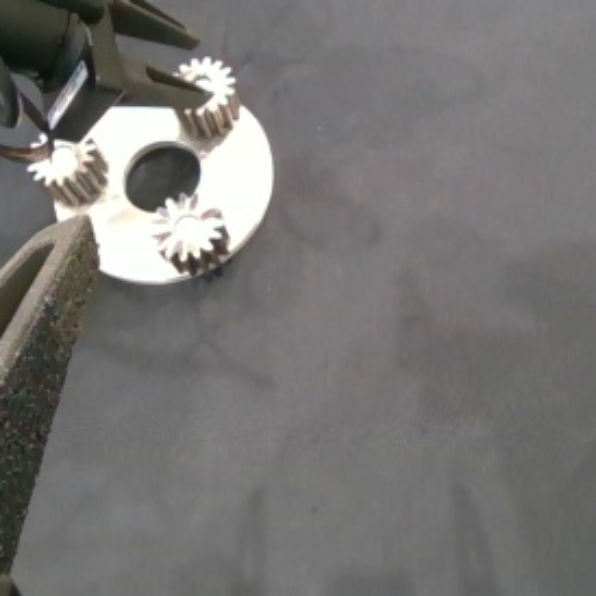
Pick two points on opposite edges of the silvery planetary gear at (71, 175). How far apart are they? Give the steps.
Real size ≈ 3.6 cm
Endpoints: (52, 192), (98, 152)
Apparent size = sqrt((98 - 52)^2 + (192 - 152)^2) = 61 px
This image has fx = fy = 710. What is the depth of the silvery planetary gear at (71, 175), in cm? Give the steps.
Depth = focal length * real size / apparent size = 710 * 3.6 / 61 = 41.9 cm
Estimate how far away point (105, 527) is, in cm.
37.4
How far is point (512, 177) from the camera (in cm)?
42.5
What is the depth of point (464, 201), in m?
0.422
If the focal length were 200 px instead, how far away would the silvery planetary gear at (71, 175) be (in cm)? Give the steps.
Depth = focal length * real size / apparent size = 200 * 3.6 / 61 = 11.8 cm
